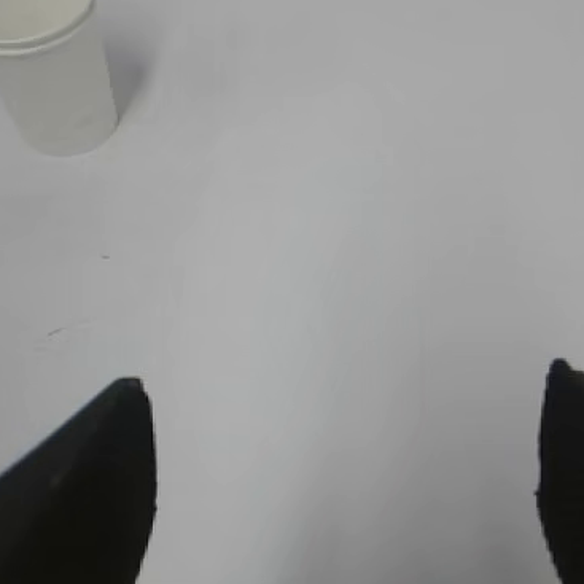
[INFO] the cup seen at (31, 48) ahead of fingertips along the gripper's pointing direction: 11 in.
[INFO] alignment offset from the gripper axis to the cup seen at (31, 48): 6 in left and 0 in up.
